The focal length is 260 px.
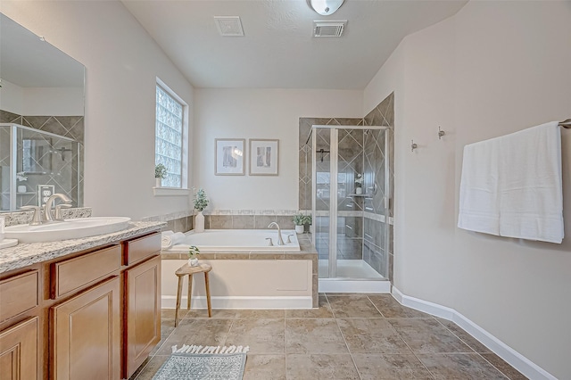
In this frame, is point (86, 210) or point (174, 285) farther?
point (174, 285)

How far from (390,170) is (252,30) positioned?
2.08 m

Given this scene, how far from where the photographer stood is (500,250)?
1839 millimetres

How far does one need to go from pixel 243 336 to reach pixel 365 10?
2863mm

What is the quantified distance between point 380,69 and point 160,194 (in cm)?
300

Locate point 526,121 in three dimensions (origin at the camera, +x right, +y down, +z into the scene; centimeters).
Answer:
(154, -44, 165)

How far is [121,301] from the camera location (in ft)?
4.43

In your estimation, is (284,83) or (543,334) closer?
(543,334)

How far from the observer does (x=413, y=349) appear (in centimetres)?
188

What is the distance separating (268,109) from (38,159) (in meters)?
2.89

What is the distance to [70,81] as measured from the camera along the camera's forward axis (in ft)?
5.43

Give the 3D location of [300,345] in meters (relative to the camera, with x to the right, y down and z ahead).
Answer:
(0.11, 1.16, 1.91)

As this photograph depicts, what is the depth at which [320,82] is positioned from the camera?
142 inches

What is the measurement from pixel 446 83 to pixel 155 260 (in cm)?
281

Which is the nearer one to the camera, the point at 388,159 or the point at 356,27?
the point at 356,27

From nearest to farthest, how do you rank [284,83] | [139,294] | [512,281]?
1. [139,294]
2. [512,281]
3. [284,83]

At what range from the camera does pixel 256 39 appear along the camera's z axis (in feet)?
8.56

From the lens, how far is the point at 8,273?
821mm

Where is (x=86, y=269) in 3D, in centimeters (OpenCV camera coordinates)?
(-87, 35, 113)

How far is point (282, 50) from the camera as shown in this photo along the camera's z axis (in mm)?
2805

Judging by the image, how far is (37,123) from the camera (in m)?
1.40

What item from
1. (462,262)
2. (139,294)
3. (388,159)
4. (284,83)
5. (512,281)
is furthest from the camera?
(284,83)

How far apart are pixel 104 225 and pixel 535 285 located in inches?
98.1
